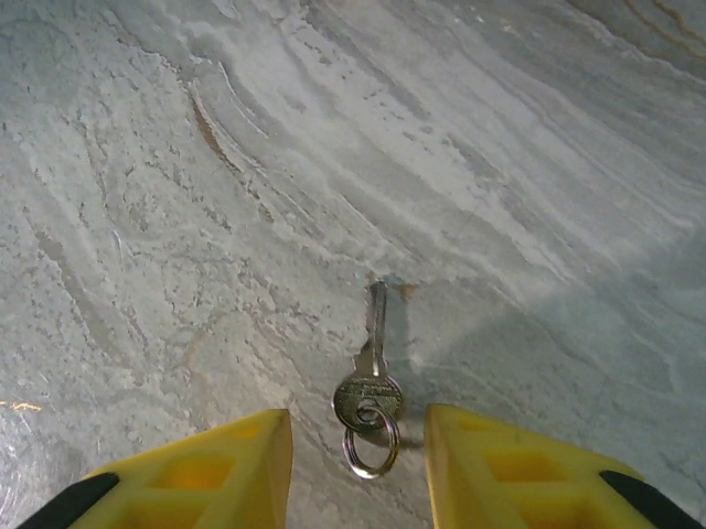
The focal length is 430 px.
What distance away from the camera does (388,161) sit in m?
0.099

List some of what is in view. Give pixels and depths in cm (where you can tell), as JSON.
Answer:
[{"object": "small split ring", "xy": [370, 450]}, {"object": "key", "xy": [373, 369], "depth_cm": 9.9}, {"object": "marble tabletop", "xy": [166, 220], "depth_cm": 11.2}]

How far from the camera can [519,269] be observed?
0.304 feet

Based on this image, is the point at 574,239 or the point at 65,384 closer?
the point at 574,239

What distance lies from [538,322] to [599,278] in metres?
0.015

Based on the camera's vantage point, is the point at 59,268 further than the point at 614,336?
Yes

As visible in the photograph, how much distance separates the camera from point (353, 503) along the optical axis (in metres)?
0.099

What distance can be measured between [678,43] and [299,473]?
124 mm

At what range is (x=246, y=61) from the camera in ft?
0.353

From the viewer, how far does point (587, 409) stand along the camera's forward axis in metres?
0.089

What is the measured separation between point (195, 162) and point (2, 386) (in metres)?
0.087

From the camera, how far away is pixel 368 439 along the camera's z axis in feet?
0.324

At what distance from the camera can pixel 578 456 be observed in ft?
0.221

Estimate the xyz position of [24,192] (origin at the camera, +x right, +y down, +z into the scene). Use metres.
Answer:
(-0.094, -0.021, 0.122)

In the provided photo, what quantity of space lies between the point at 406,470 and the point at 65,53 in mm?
143

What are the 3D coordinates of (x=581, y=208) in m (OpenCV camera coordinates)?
(0.048, -0.012, 0.090)

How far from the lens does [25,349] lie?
0.121 meters
